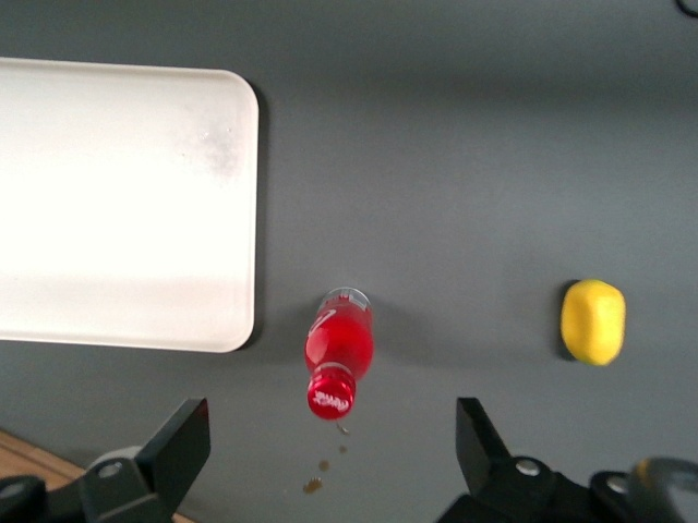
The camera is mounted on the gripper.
Straight-line distance, the tray located at 109,197 to the surface at 155,140, in m?
0.073 m.
Work out how far the surface at 386,151 is from the camera's viewpoint. Give it in m.
0.397 m.
Give me the direct distance from the bottle located at 340,350 to the surface at 653,265. Give it in m.
0.338 m.
Give me the range from the camera to the surface at 347,221. Give it in m.
0.407 m.
What is the direct line distance between the surface at 347,221 and the surface at 386,151, in m?
0.076 m.
depth of the bottle located at 340,350
Give it in m.
0.278 m.
Not the pixel distance, the real one: how far is the surface at 612,98 from the surface at 505,300, in m?
0.214 m.
